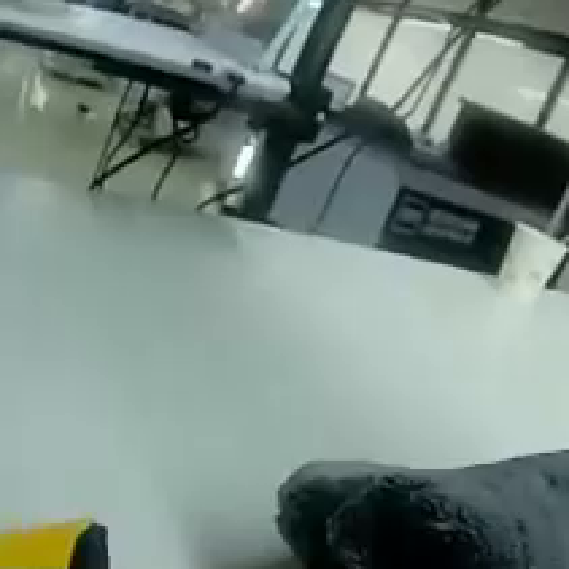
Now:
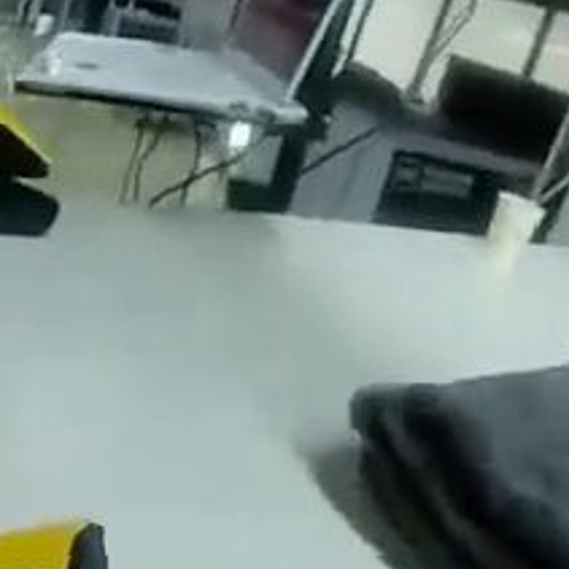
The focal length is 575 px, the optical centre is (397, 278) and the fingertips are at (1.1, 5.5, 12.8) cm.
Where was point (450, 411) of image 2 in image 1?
[454, 521]
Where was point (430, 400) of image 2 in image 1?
[418, 501]
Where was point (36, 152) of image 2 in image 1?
out of view
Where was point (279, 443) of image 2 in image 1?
[167, 532]
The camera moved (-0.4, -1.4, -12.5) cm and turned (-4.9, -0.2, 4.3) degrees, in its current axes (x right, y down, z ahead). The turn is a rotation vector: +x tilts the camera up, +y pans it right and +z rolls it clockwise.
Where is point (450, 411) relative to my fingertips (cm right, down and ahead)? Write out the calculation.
Same point in image 1: (454, 521)
Lens distortion: too large to triangulate
Estimated depth: about 24.8 cm
Right of the camera: about 2.3 cm
Down from the camera: about 5.9 cm
From the fingertips = (right, down, depth) - fingertips = (2.3, 5.9, 24.8) - (1.1, 5.5, 12.8) = (1.2, 0.4, 12.0) cm
Between the fingers? no
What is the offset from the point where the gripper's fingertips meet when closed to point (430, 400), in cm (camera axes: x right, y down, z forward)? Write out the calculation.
Same point in image 1: (418, 501)
Lens distortion: too large to triangulate
Estimated depth: about 25.1 cm
Right of the camera = (x - centre x) * depth / focal length = (430 - 397) * 25.1 / 575 = 1.4 cm
Down from the camera = (y - centre y) * depth / focal length = (400 - 278) * 25.1 / 575 = 5.3 cm
From the fingertips = (right, down, depth) - fingertips = (1.4, 5.3, 25.1) - (1.1, 5.5, 12.8) = (0.3, -0.2, 12.3) cm
Between the fingers? no
